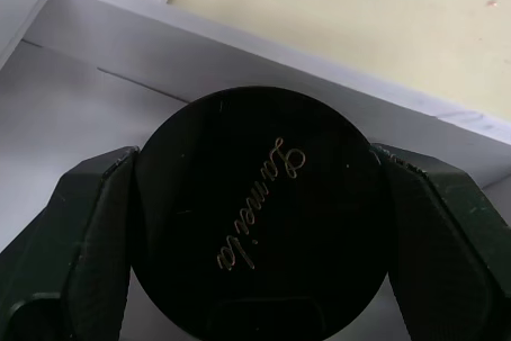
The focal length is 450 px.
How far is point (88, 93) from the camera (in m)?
0.13
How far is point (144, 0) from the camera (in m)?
0.10
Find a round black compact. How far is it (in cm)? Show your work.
Location: (261, 233)
Opposite edges: (133, 220), (391, 220)
Size in pixels = 391 - 133 = 258 px
Actual size ≈ 4.7 cm
Distance from the camera = focal length · actual size / size in pixels = 450 · 4.7 / 258 = 8.2 cm
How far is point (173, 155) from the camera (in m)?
0.08
